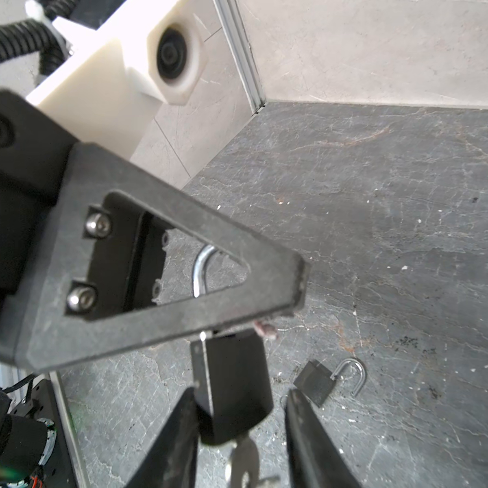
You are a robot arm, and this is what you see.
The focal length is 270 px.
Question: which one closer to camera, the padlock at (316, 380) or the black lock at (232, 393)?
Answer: The black lock is closer to the camera.

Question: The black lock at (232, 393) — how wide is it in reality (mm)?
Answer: Around 24 mm, I'd say.

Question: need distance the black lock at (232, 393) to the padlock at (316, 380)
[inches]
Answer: Roughly 8.8 in.

